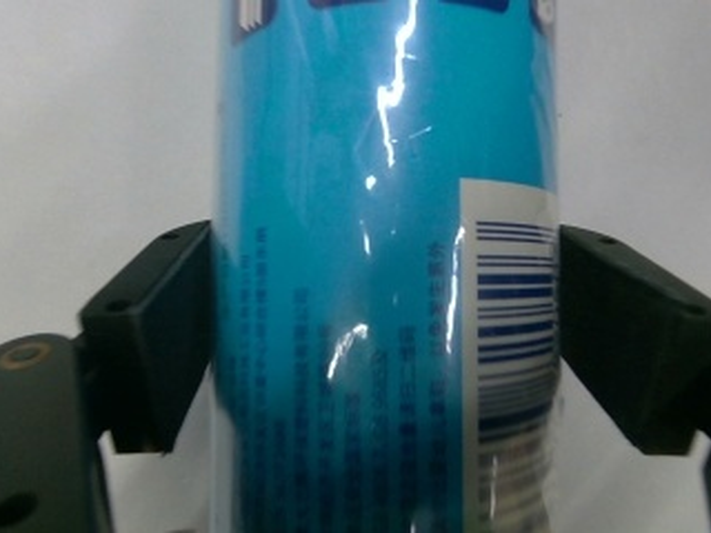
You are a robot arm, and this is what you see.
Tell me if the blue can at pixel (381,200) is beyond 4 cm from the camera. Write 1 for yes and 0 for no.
1
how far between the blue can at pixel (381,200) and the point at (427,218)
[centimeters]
0.7 cm
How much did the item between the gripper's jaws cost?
The photo can't tell me what it cost.
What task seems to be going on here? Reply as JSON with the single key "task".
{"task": "gripping a blue cylindrical container"}
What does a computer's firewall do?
A firewall filters network traffic and blocks connections that its rules don't allow.
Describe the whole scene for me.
A shiny blue cylindrical container with small vertical printed text and a striped barcode sits between two black gripper jaws. Bright reflections run down its glossy surface. The background is a plain, pale grey or white surface.
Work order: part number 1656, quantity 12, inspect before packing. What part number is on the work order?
The part number on the work order is 1656.
